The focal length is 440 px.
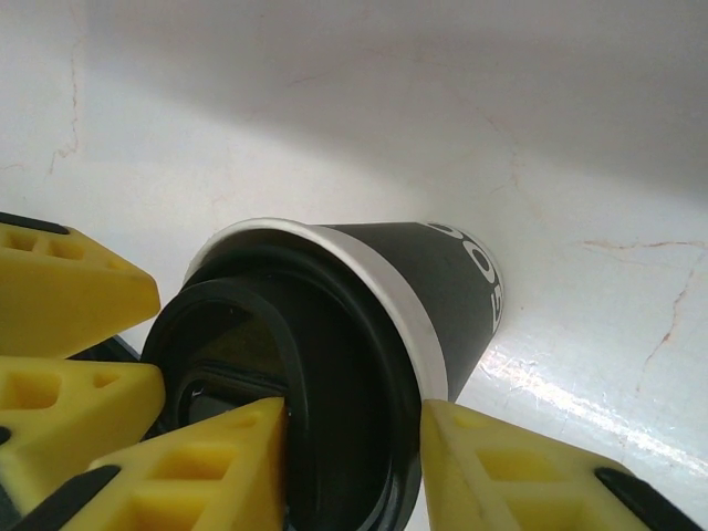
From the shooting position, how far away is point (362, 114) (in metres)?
0.216

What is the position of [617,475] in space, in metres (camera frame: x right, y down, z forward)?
(0.038, 0.030, 0.062)

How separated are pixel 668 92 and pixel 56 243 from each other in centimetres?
20.9

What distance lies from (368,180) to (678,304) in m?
0.139

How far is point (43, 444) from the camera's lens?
85 millimetres

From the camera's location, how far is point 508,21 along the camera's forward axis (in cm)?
17.1

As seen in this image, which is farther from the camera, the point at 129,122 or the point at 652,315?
the point at 129,122

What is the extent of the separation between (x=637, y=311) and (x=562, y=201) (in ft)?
0.162

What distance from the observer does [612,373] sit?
169 millimetres

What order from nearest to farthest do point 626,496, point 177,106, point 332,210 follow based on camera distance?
point 626,496 → point 332,210 → point 177,106

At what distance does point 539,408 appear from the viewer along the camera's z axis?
18.8cm

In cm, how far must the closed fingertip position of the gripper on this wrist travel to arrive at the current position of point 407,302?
2.8

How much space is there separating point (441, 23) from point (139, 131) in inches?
9.73

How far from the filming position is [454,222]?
197 mm

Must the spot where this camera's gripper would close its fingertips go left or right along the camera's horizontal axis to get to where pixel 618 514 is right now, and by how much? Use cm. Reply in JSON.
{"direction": "right", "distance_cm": 3.2}

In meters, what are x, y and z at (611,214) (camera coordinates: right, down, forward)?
(0.097, -0.019, 0.161)

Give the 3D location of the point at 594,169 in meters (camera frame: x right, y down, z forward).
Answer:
(0.091, -0.036, 0.162)

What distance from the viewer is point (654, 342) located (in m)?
0.160

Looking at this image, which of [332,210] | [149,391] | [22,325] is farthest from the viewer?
[332,210]

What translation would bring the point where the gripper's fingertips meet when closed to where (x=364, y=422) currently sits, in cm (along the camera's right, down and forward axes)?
(0.1, 0.0, -0.1)

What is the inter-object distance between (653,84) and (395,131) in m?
0.102

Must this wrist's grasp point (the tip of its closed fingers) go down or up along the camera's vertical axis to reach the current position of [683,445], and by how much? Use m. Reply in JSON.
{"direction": "down", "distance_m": 0.033}

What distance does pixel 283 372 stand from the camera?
9.5 cm

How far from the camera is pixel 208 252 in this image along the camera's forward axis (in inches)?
4.76

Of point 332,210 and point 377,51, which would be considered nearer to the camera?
point 377,51

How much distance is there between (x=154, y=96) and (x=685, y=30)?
309 mm
